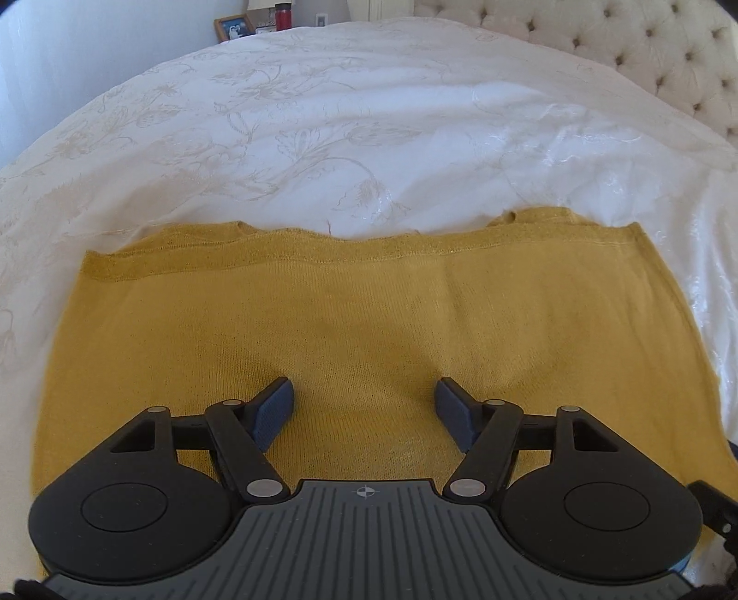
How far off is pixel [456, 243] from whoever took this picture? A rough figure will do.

20 cm

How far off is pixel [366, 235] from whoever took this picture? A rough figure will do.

20 cm

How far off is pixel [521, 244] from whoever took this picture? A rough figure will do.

20 cm

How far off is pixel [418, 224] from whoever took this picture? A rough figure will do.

21 cm

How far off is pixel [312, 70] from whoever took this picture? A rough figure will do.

39 cm

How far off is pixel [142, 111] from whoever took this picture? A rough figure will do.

33 cm

